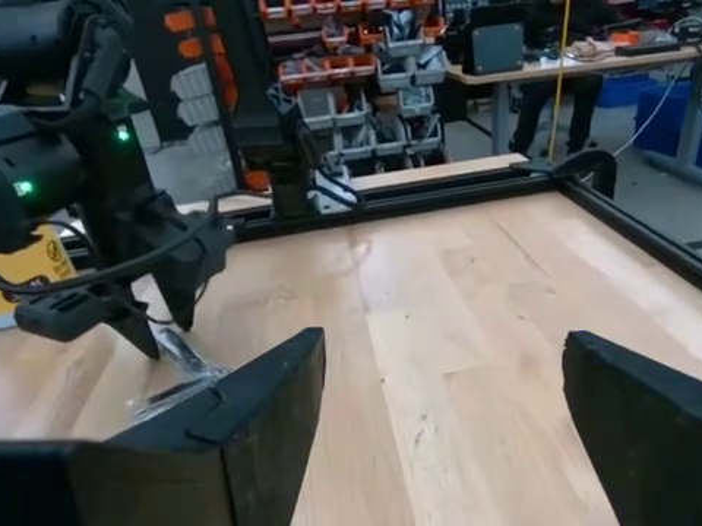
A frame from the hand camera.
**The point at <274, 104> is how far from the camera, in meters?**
0.547

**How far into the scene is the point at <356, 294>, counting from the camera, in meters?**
0.481

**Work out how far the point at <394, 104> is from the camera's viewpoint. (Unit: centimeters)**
216.3

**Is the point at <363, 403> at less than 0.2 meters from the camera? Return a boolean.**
False

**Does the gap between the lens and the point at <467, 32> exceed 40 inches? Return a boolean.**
True

